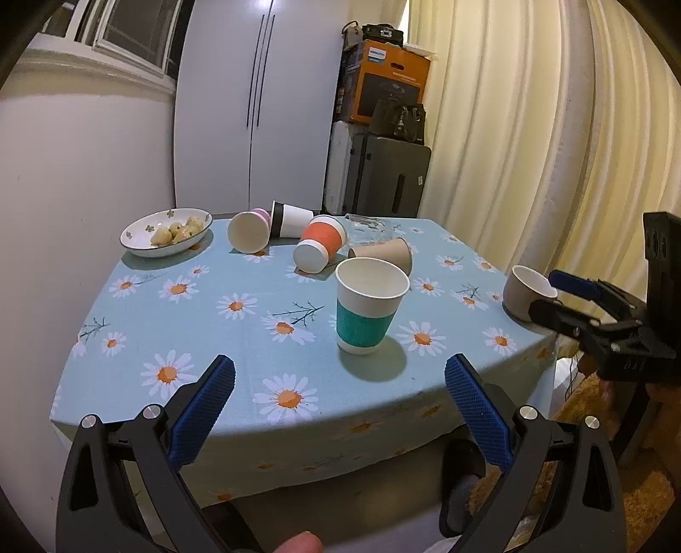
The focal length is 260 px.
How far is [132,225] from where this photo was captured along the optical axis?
423 millimetres

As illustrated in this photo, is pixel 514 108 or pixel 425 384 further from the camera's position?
pixel 514 108

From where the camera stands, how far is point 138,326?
26.1 cm

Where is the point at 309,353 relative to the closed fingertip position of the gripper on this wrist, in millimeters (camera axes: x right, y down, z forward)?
(-35, 41, 153)

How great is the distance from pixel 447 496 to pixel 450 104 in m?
1.605

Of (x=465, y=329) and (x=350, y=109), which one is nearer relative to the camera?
(x=465, y=329)

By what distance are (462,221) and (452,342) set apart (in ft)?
3.424

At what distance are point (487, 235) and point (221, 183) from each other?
4.996 ft

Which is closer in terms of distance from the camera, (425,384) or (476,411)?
(476,411)

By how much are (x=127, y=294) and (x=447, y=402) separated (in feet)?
1.591

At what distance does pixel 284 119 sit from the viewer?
1351 mm

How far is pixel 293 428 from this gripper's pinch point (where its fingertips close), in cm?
12.9

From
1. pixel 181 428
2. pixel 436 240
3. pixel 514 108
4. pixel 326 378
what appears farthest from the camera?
pixel 514 108

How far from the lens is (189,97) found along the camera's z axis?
105.3 centimetres

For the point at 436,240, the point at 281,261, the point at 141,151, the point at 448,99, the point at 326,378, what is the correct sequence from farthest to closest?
the point at 448,99, the point at 141,151, the point at 436,240, the point at 281,261, the point at 326,378

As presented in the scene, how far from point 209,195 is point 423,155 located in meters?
1.301

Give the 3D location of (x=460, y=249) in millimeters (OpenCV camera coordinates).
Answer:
(292, -86, 597)

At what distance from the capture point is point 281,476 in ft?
0.937

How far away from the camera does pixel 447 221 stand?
1.269 m

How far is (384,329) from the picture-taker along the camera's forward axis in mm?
272

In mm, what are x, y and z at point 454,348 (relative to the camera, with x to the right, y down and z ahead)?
(147, 83, 314)

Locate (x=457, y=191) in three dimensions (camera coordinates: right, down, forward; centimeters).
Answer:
(57.8, -46.6, 117.1)

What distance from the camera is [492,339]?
1.101ft

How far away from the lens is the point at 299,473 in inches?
11.61

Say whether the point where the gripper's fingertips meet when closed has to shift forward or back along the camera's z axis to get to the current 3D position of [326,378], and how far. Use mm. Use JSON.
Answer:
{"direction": "forward", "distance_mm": 127}

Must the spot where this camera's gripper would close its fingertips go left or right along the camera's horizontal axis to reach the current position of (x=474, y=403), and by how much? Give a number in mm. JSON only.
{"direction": "right", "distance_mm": 49}

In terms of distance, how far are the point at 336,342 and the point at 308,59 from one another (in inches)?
66.29
